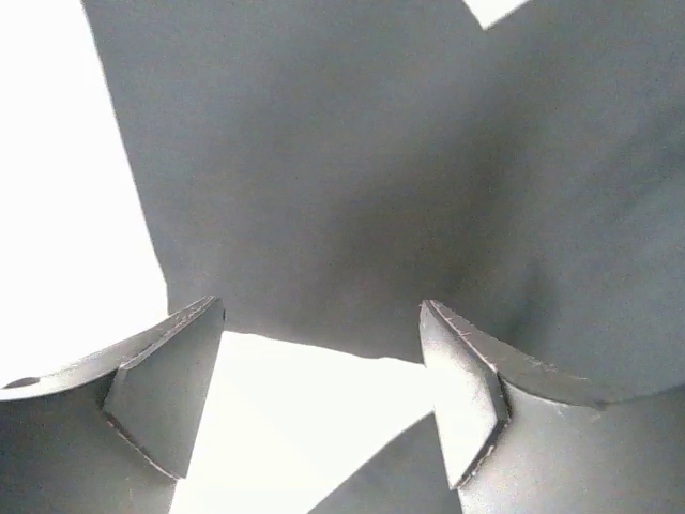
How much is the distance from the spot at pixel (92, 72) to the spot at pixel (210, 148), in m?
~0.084 m
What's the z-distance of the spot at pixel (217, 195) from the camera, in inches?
~11.0 in
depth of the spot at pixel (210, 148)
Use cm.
~26.8 cm
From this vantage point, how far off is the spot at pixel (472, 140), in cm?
~24.9 cm
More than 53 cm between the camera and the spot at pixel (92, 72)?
Nope
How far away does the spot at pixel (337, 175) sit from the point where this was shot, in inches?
~10.5 in
